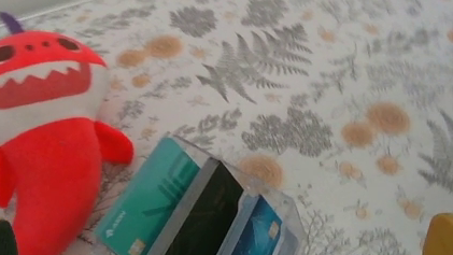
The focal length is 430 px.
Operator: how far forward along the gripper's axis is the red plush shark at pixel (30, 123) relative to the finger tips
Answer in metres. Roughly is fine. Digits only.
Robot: 0.20
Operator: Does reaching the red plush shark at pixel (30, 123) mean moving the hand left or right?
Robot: left
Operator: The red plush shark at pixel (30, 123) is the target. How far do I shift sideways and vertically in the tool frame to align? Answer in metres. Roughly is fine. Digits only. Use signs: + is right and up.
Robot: -0.14, -0.09
